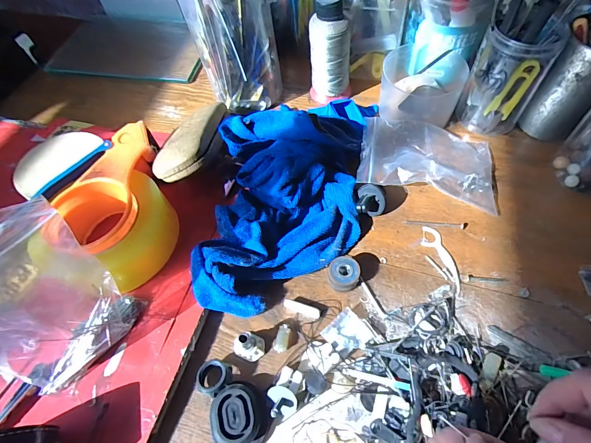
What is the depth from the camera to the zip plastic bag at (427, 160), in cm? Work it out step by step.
Edges: (362, 145), (494, 178)
Real size across the view ≈ 15.5 cm
Apparent size = √((494 - 362)² + (178 - 145)²) = 136 px
Focal length ≈ 340 px
Distance = focal length · real size / apparent size = 340 · 15.5 / 136 = 38.8 cm
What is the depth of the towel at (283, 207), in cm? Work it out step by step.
Edges: (256, 111), (256, 315)
Real size across the view ≈ 21.7 cm
Apparent size = 315 - 111 = 204 px
Distance = focal length · real size / apparent size = 340 · 21.7 / 204 = 36.2 cm
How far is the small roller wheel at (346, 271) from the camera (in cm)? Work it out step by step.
Edges: (344, 256), (344, 292)
Real size across the view ≈ 3.5 cm
Apparent size = 292 - 256 = 36 px
Distance = focal length · real size / apparent size = 340 · 3.5 / 36 = 33.1 cm
